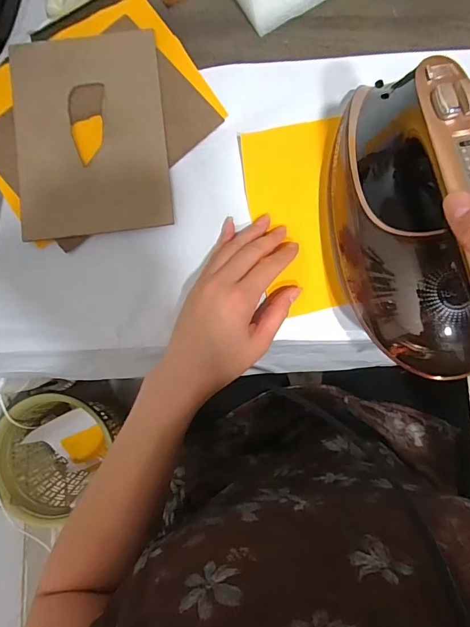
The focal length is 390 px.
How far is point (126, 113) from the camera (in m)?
0.365
